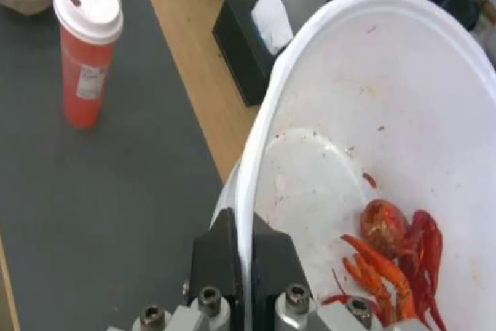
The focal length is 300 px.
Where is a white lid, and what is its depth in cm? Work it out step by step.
Pixel: (86, 3)
Endpoints: (55, 11), (122, 11)
Size in the image = 122 − 55 = 67 px
Real size ≈ 8.6 cm
Distance from the camera = focal length × real size ÷ size in the image = 300 × 8.6 ÷ 67 = 38.5 cm
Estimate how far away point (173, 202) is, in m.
0.582
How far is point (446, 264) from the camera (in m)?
0.218
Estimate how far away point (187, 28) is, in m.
0.790
